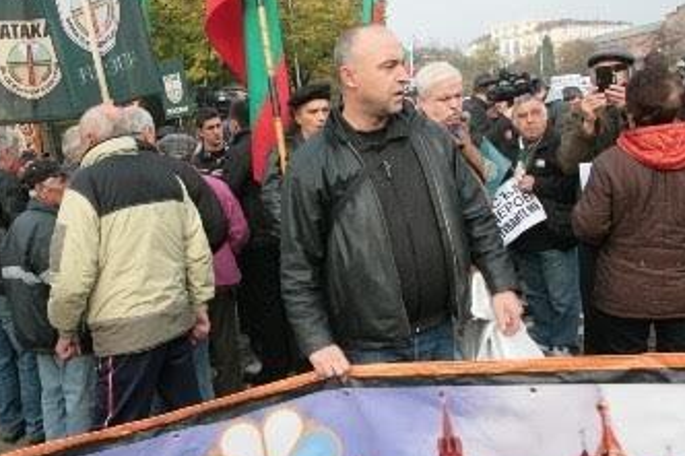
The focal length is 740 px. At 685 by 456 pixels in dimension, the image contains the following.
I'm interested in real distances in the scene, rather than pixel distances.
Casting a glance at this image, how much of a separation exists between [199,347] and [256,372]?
58.7 inches

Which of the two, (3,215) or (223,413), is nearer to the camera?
(223,413)

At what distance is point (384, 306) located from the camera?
9.25ft

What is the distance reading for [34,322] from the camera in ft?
14.0

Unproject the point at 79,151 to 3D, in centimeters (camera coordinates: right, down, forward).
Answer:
(-140, -40, 383)

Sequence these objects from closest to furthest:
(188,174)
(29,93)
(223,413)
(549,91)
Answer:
(223,413) < (188,174) < (29,93) < (549,91)

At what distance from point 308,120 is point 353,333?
7.07 feet

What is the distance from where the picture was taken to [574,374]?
2.29 m

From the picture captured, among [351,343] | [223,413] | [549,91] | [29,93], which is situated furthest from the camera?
[549,91]

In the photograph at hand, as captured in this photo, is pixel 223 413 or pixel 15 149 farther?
pixel 15 149

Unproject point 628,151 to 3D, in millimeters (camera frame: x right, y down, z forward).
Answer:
(1188, -322, 3205)

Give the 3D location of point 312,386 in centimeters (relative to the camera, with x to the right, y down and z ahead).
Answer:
(-11, 54, 253)

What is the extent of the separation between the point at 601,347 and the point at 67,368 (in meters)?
2.87

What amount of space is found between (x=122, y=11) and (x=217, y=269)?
6.30ft

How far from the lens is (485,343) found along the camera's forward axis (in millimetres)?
3057

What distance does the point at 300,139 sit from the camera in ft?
15.6

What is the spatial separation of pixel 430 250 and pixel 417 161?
0.35m

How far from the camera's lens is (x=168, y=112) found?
50.9 feet

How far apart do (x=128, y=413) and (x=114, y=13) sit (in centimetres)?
300

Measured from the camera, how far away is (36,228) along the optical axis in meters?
4.18

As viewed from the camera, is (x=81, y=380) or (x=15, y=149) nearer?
(x=81, y=380)

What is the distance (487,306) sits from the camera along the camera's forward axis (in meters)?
3.07

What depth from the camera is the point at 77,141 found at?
12.5 feet
